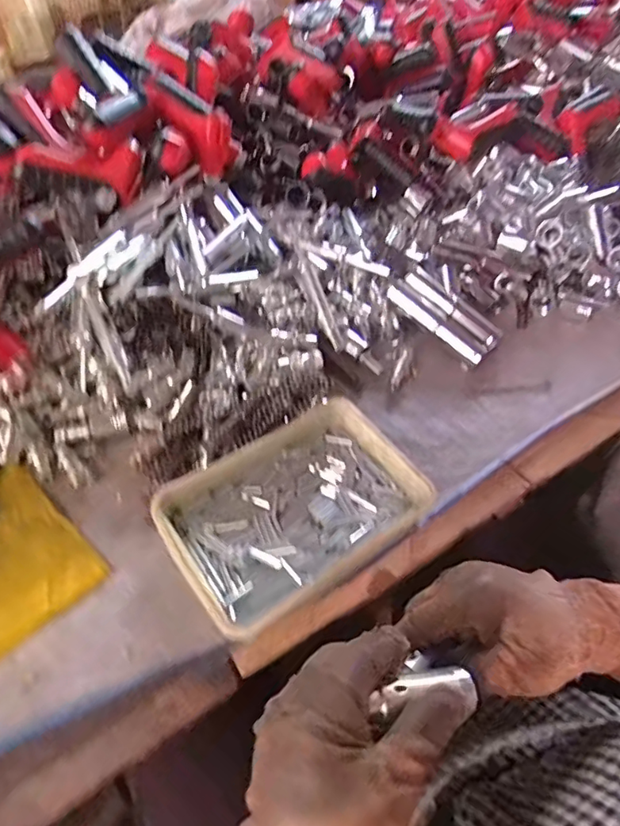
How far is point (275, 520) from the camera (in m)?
0.42
